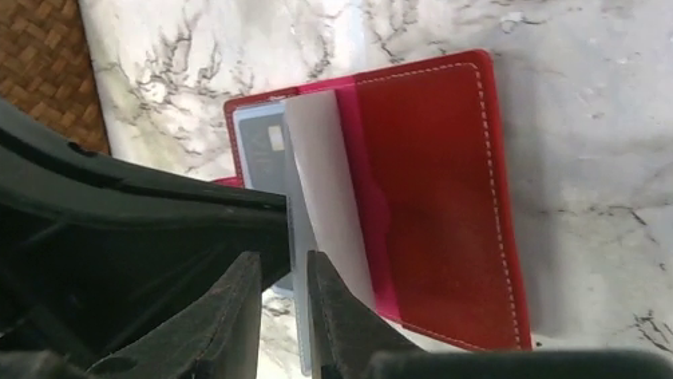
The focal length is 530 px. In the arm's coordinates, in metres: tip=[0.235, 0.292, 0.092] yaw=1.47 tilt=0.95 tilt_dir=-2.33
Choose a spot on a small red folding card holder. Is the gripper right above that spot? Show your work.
Small red folding card holder: at (422, 122)
Going straight down, the gripper lands at: (423, 203)
Offset right in the picture: about -0.002 m
Offset up in the picture: about 0.030 m
Picture right, in the arm's axes = (cos(yaw), sin(yaw)) = (cos(1.47), sin(1.47)) = (0.101, 0.995)
Picture up, in the arm's axes = (-sin(yaw), cos(yaw)) = (-0.995, 0.101)
Move = offset right * picture right + offset up * picture up = -0.002 * (0.101, 0.995) + 0.030 * (-0.995, 0.101) = (-0.030, 0.001) m
Target = tip + move = (0.235, 0.292) + (-0.030, 0.001) = (0.205, 0.293) m
Length of the move = sqrt((-0.030)^2 + 0.001^2) = 0.030 m
Lined up (within 0.02 m)? 0.030 >= 0.02, so no
